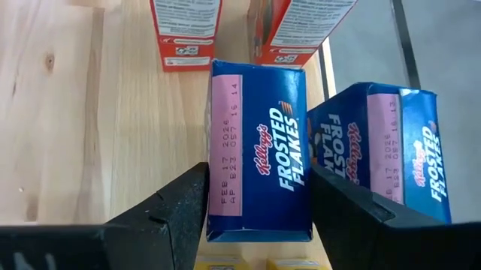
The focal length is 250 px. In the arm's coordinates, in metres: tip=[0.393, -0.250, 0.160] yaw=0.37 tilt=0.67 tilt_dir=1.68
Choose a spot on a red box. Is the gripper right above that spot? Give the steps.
Red box: pixel (291, 25)
Where the gripper would land: (263, 175)
Error right in the picture ~ 0.024 m
Error up in the picture ~ 0.096 m
Picture right, in the arm's axes = (cos(yaw), sin(yaw)) = (cos(0.37), sin(0.37)) = (0.932, 0.362)
Picture up, in the arm's axes = (-sin(yaw), cos(yaw)) = (-0.362, 0.932)
Move = error right * picture right + error up * picture up = 0.024 * (0.932, 0.362) + 0.096 * (-0.362, 0.932) = (-0.012, 0.098) m
Goal = tip + move = (0.393, -0.250) + (-0.012, 0.098) = (0.381, -0.152) m
Distance to move = sqrt((-0.012)**2 + 0.098**2) = 0.099 m
Lined up (within 0.02 m)? 0.099 >= 0.02, so no
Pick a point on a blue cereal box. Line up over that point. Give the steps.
Blue cereal box: pixel (374, 142)
Where the gripper would land: (263, 175)
Error right in the picture ~ 0.046 m
Error up in the picture ~ 0.014 m
Picture right, in the arm's axes = (cos(yaw), sin(yaw)) = (cos(0.37), sin(0.37)) = (0.932, 0.362)
Picture up, in the arm's axes = (-sin(yaw), cos(yaw)) = (-0.362, 0.932)
Move = error right * picture right + error up * picture up = 0.046 * (0.932, 0.362) + 0.014 * (-0.362, 0.932) = (0.038, 0.030) m
Goal = tip + move = (0.393, -0.250) + (0.038, 0.030) = (0.431, -0.220) m
Distance to move = sqrt(0.038**2 + 0.030**2) = 0.048 m
Lined up already (within 0.02 m)? 0.048 >= 0.02, so no
